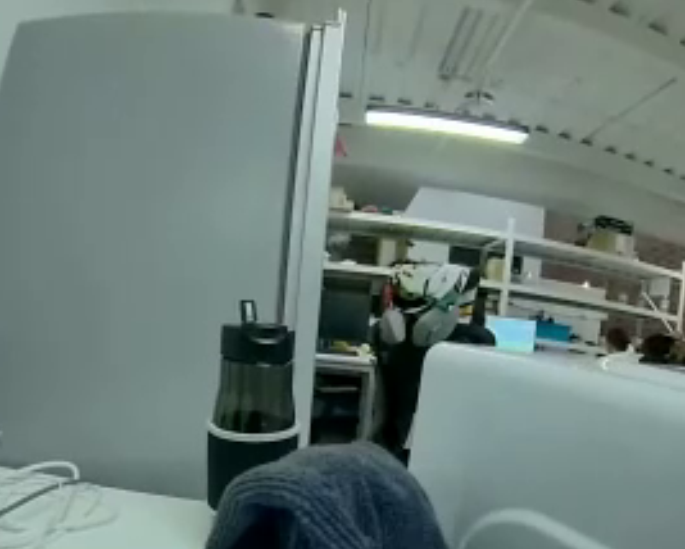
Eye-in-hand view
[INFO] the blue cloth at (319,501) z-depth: 7.4 centimetres
